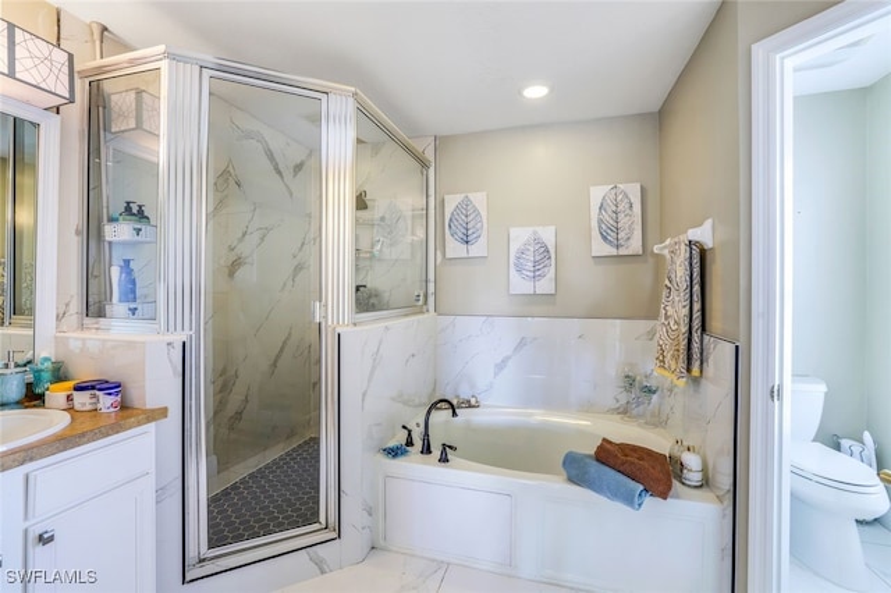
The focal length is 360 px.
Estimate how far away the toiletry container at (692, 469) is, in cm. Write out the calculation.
Endpoints: (690, 446), (693, 487)
True size ~ 19.0 cm
Apparent size = sqrt((693 - 690)**2 + (487 - 446)**2) = 41 px
Distance from the camera = focal length * true size / apparent size = 360 * 19.0 / 41 = 166.8 cm
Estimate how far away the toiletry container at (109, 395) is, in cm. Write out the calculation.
Endpoints: (109, 381), (109, 413)
True size ~ 11.9 cm
Apparent size = 413 - 381 = 32 px
Distance from the camera = focal length * true size / apparent size = 360 * 11.9 / 32 = 133.9 cm
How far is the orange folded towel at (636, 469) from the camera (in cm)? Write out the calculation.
Endpoints: (601, 439), (672, 485)
True size ~ 39.0 cm
Apparent size = sqrt((672 - 601)**2 + (485 - 439)**2) = 85 px
Distance from the camera = focal length * true size / apparent size = 360 * 39.0 / 85 = 165.2 cm
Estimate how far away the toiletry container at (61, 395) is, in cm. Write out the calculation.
Endpoints: (44, 395), (72, 395)
True size ~ 10.9 cm
Apparent size = 72 - 44 = 28 px
Distance from the camera = focal length * true size / apparent size = 360 * 10.9 / 28 = 140.1 cm
